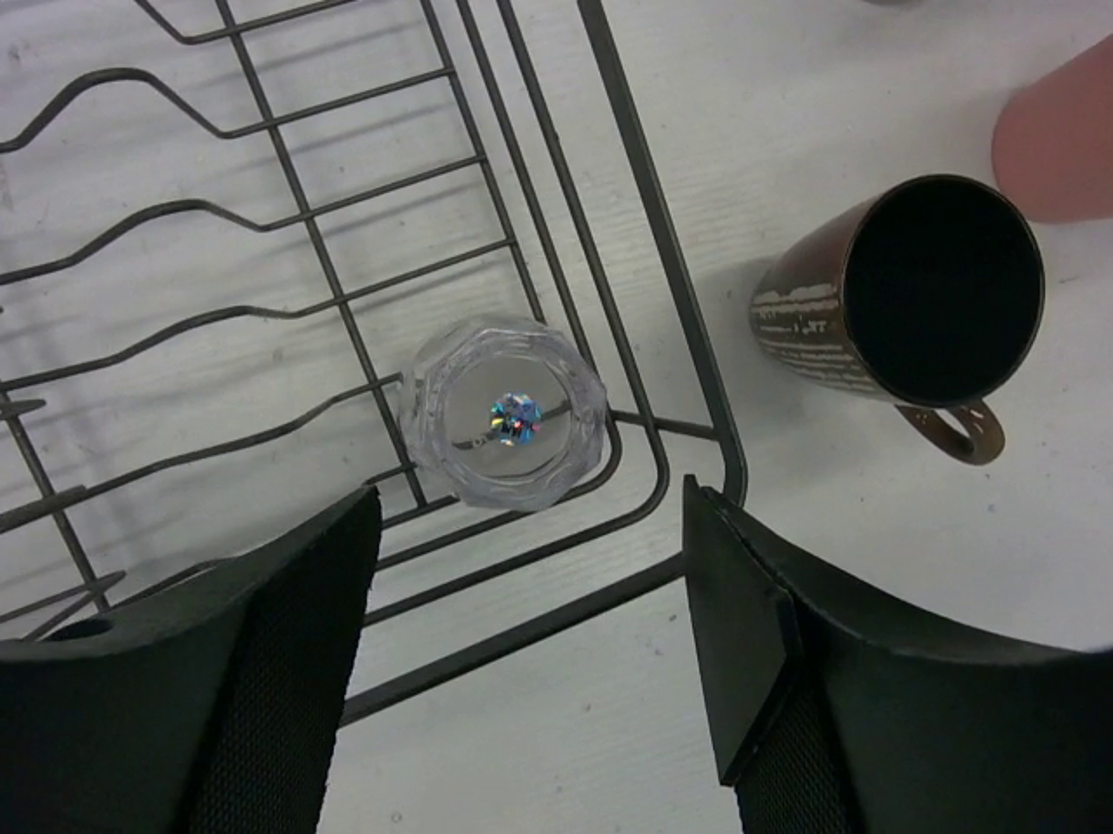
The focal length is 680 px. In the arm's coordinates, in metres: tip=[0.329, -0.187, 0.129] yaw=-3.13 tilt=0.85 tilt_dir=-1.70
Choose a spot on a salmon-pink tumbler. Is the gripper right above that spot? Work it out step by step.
Salmon-pink tumbler: pixel (1053, 134)
Spot straight below the gripper: (519, 519)
Offset right in the image ≈ 0.208 m
Offset up in the image ≈ 0.133 m
Image right, in the arm's axes = (cos(yaw), sin(yaw)) = (cos(-3.13), sin(-3.13)) = (-1.000, -0.012)
Image up, in the arm's axes = (-sin(yaw), cos(yaw)) = (0.012, -1.000)
Move = offset right * image right + offset up * image up = 0.208 * (-1.000, -0.012) + 0.133 * (0.012, -1.000) = (-0.206, -0.135) m
New position = tip + move = (0.329, -0.187) + (-0.206, -0.135) = (0.123, -0.322) m
Distance to move = sqrt((-0.206)^2 + (-0.135)^2) = 0.246 m
Lined up (within 0.02 m)? 0.246 >= 0.02, so no
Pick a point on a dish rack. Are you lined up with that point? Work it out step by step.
Dish rack: pixel (59, 499)
Spot straight below the gripper: (519, 519)
Offset right in the image ≈ -0.151 m
Offset up in the image ≈ -0.003 m
Image right, in the arm's axes = (cos(yaw), sin(yaw)) = (cos(-3.13), sin(-3.13)) = (-1.000, -0.012)
Image up, in the arm's axes = (-sin(yaw), cos(yaw)) = (0.012, -1.000)
Move = offset right * image right + offset up * image up = -0.151 * (-1.000, -0.012) + (-0.003) * (0.012, -1.000) = (0.151, 0.005) m
New position = tip + move = (0.329, -0.187) + (0.151, 0.005) = (0.480, -0.182) m
Distance to move = sqrt(0.151^2 + 0.005^2) = 0.151 m
Lined up (within 0.02 m)? 0.151 >= 0.02, so no
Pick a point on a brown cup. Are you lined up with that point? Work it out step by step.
Brown cup: pixel (906, 304)
Spot straight below the gripper: (519, 519)
Offset right in the image ≈ 0.141 m
Offset up in the image ≈ 0.065 m
Image right, in the arm's axes = (cos(yaw), sin(yaw)) = (cos(-3.13), sin(-3.13)) = (-1.000, -0.012)
Image up, in the arm's axes = (-sin(yaw), cos(yaw)) = (0.012, -1.000)
Move = offset right * image right + offset up * image up = 0.141 * (-1.000, -0.012) + 0.065 * (0.012, -1.000) = (-0.140, -0.067) m
New position = tip + move = (0.329, -0.187) + (-0.140, -0.067) = (0.189, -0.254) m
Distance to move = sqrt((-0.140)^2 + (-0.067)^2) = 0.155 m
Lined up (within 0.02 m)? 0.155 >= 0.02, so no
